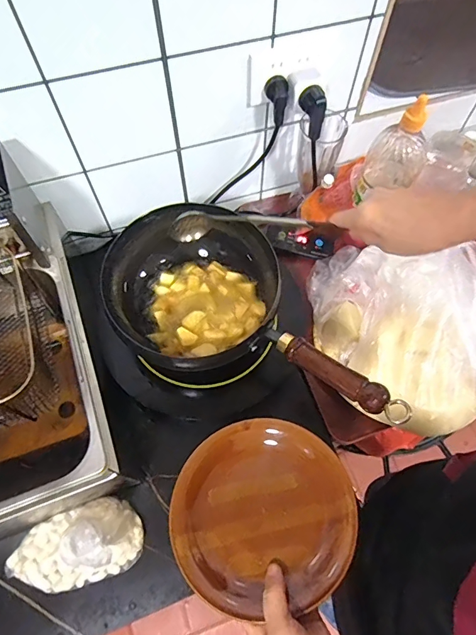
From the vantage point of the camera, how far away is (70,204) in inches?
27.69

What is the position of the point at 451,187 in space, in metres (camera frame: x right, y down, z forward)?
(0.359, -0.217, 0.699)

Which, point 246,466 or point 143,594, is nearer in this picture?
point 246,466

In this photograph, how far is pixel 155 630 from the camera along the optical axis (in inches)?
46.22

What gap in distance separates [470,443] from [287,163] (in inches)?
42.97

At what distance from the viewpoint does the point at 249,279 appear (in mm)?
673

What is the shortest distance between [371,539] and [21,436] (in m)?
0.522

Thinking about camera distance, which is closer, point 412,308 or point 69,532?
point 69,532

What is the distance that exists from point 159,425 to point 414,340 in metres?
0.442

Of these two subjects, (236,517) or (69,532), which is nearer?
(236,517)

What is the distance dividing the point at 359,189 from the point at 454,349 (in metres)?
0.297

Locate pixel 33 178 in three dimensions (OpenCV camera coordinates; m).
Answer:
(-0.304, -0.206, 0.637)

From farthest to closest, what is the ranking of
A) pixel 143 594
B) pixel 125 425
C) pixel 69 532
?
pixel 125 425
pixel 143 594
pixel 69 532

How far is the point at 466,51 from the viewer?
911 millimetres

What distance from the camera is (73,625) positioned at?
1.861ft

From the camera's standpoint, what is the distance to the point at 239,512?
0.447 m

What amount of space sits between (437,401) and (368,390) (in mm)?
203

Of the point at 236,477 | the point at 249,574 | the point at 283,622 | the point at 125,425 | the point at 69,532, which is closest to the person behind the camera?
the point at 283,622

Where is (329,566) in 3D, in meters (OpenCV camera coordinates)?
(0.088, 0.238, 0.399)

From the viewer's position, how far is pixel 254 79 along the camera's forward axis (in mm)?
618

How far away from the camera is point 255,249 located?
62.3cm

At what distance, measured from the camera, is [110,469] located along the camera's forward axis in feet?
1.650

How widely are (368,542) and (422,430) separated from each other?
0.599 ft
